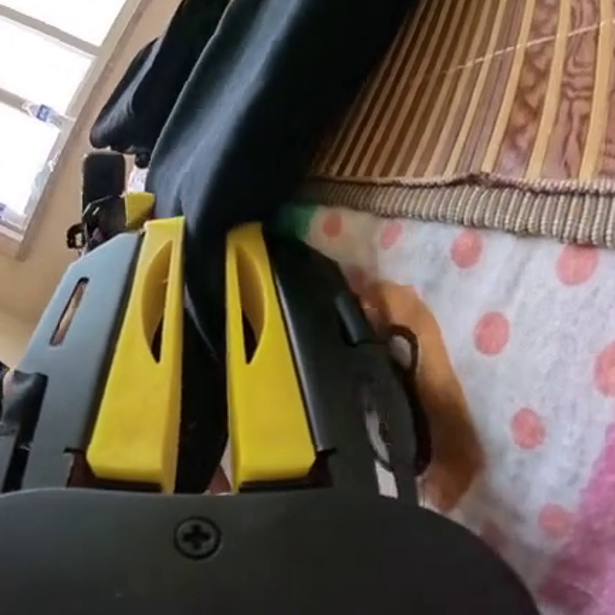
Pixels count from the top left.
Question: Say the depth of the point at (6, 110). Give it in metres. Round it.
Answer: 1.22

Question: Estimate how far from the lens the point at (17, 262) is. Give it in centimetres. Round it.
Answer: 139

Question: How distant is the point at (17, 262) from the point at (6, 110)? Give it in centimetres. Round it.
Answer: 69

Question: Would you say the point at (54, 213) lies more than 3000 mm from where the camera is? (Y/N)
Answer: N

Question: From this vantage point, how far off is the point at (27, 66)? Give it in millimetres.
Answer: 1206

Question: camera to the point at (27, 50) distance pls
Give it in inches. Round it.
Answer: 47

